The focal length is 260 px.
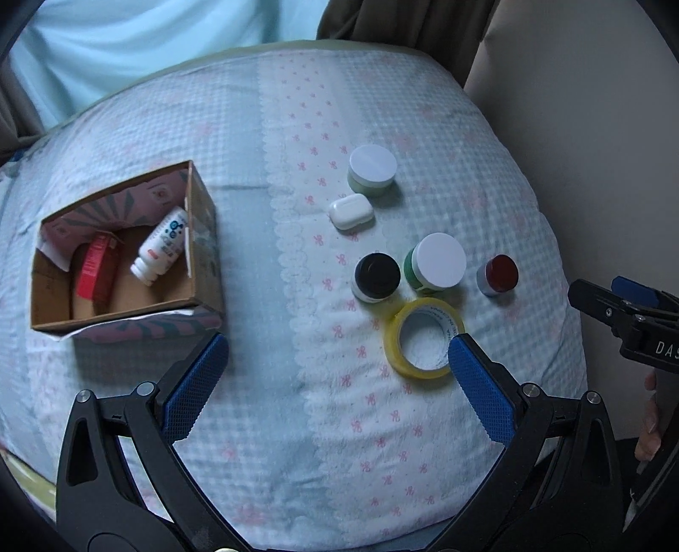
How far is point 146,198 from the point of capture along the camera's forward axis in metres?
0.265

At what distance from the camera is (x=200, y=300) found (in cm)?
21.7

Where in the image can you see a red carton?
(96, 272)

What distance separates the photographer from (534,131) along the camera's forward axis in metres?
0.498

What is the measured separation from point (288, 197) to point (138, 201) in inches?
8.48

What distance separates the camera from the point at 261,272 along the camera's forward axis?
0.323m

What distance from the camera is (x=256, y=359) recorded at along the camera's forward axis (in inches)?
11.22

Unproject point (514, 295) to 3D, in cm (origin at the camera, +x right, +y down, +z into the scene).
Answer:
(27.1, 5.6, 34.0)

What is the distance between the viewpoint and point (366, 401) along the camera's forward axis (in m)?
0.278

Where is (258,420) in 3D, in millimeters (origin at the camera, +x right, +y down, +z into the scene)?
(-97, 190, 257)

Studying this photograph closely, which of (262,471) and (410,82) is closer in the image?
(262,471)

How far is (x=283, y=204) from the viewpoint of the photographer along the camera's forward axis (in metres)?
0.356

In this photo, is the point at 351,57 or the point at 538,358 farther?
the point at 351,57

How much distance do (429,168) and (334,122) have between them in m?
0.184

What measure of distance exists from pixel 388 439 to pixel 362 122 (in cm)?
49.2

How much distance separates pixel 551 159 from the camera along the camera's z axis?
474 mm

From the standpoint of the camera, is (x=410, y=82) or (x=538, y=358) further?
(x=410, y=82)

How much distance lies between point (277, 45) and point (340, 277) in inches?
24.72
